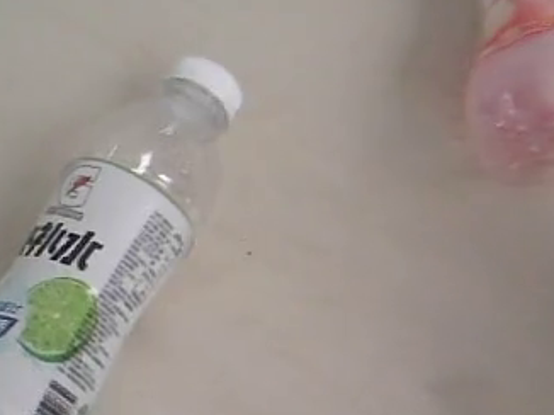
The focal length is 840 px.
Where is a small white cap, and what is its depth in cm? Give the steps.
Pixel: (201, 72)
Edges: (181, 61), (240, 104)
Span in the image = √((240 − 181)² + (104 − 61)²) = 73 px
Actual span ≈ 3.5 cm
Distance = focal length × actual span ÷ span in the image = 840 × 3.5 ÷ 73 = 40.3 cm
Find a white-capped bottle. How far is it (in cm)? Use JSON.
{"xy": [31, 358], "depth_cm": 32.5}
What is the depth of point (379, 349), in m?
0.374
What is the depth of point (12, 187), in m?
0.444
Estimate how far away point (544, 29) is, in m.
0.378
